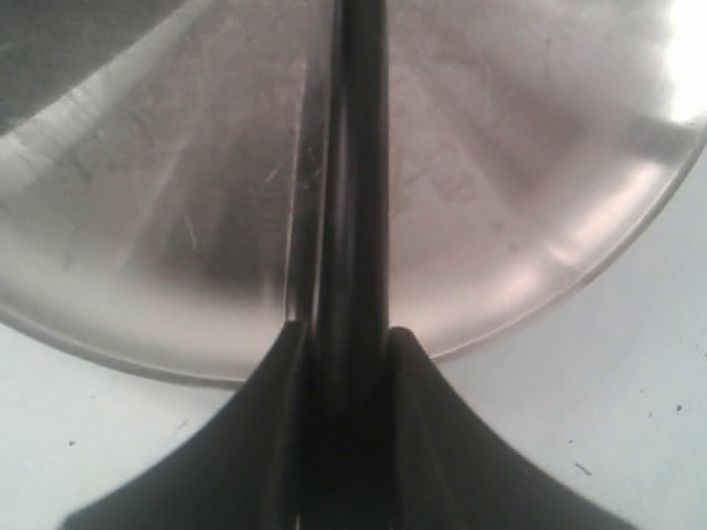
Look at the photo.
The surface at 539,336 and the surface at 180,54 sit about thirteen centimetres from each other.
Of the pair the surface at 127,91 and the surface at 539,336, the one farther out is the surface at 539,336.
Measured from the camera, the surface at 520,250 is seventeen centimetres away.
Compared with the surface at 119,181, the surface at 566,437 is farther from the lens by three centimetres.
